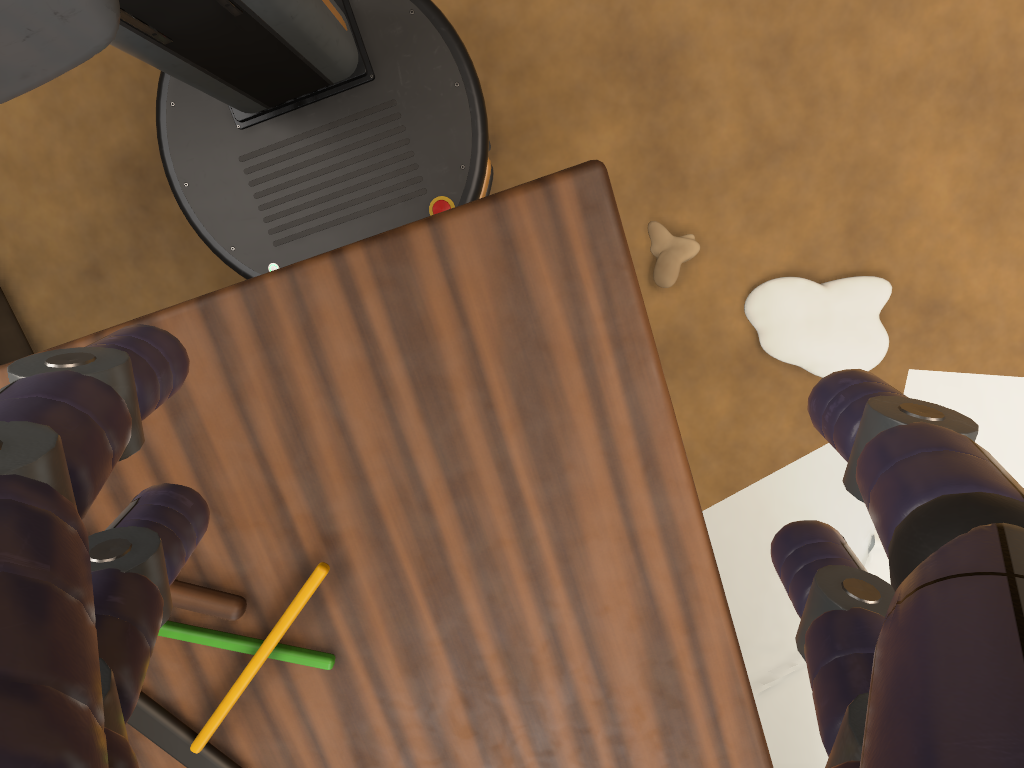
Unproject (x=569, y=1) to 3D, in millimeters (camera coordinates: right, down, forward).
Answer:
(119, -790, 1181)

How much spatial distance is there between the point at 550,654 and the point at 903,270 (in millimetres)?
1191

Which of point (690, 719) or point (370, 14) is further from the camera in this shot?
point (370, 14)

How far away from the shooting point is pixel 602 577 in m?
0.601

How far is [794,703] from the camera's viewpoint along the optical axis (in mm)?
1521

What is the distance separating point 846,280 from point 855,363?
0.190 meters

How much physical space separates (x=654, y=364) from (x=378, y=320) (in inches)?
10.59

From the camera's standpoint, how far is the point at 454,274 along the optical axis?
1.766 feet

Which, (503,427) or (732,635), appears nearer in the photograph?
(503,427)

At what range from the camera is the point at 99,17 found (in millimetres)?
311

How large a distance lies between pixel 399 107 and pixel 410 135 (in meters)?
0.049

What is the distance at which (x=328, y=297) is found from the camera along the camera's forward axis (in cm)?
54.6

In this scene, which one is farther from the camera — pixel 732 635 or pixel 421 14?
pixel 421 14

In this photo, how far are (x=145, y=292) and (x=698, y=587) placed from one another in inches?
53.29

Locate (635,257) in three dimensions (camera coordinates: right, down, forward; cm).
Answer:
(27.8, -28.5, 128.7)

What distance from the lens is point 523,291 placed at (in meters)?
0.540

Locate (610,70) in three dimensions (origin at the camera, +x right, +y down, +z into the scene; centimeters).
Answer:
(20.8, -66.1, 120.7)

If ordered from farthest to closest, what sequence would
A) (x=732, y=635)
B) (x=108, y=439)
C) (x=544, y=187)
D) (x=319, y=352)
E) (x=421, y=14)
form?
(x=421, y=14), (x=732, y=635), (x=319, y=352), (x=544, y=187), (x=108, y=439)

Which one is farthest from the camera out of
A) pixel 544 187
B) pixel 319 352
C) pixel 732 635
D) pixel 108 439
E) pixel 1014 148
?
pixel 1014 148

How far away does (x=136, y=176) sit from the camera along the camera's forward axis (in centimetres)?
128.2

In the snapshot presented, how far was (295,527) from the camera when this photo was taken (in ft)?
1.964

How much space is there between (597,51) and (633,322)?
0.919 metres

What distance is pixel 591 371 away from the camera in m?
0.554
